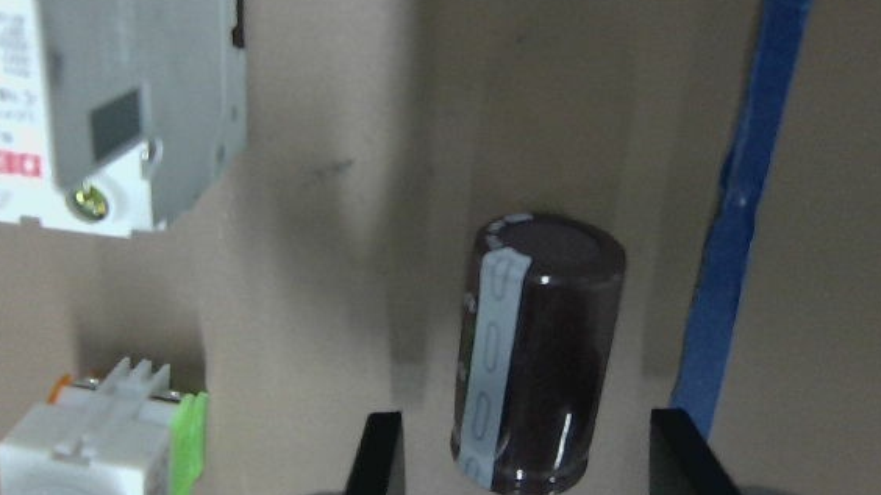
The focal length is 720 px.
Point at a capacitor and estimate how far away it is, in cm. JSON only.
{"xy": [545, 274], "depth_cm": 13.3}
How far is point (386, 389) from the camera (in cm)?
17.4
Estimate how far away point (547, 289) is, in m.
0.132
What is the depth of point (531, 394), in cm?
14.0
